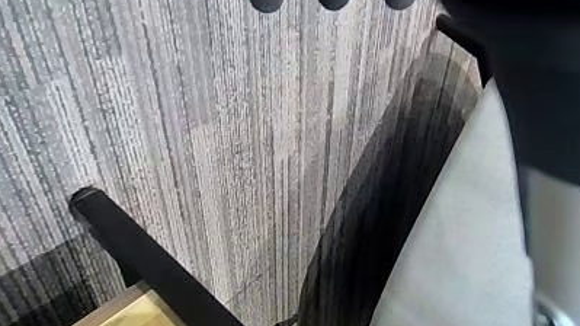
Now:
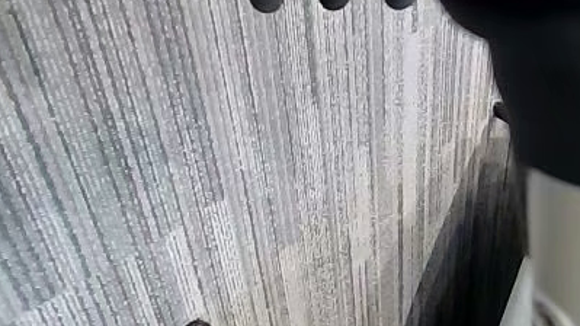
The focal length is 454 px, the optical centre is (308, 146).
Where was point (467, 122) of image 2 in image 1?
[408, 30]
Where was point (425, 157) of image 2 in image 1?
[360, 58]
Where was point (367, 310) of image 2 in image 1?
[287, 207]
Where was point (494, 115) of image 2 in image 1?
[437, 28]
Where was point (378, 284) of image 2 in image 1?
[301, 182]
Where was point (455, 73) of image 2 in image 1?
out of view
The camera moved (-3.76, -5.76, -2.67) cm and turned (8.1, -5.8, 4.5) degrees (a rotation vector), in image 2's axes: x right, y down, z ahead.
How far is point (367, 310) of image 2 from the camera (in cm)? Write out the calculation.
Match in image 1: (287, 207)
Lens distortion: small
Corrected for the turn = (287, 207) rotated by (-8.1, 5.8, -4.5) degrees = (341, 274)
Disparity in y = 274 - 310 = -36 px
Pixels from centre = 274 - 146 = 128 px
Depth = (focal length * move down - pixels from centre * move ahead) / disparity = (454 * (-5.76) - 128 * (-2.67)) / (-36) = (-2615.04 - (-341.76)) / (-36) = -2273.28 / (-36) = 63.1 cm
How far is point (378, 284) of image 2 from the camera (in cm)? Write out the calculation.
Match in image 1: (301, 182)
Lens distortion: small
Corrected for the turn = (301, 182) rotated by (-8.1, 5.8, -4.5) degrees = (353, 247)
Disparity in y = 247 - 284 = -37 px
Pixels from centre = 247 - 146 = 101 px
Depth = (focal length * move down - pixels from centre * move ahead) / disparity = (454 * (-5.76) - 101 * (-2.67)) / (-37) = (-2615.04 - (-269.67)) / (-37) = -2345.37 / (-37) = 63.4 cm
